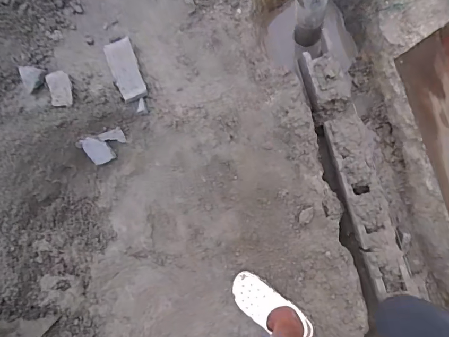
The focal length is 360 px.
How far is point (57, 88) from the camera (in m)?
1.20
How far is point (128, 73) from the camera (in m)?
1.15
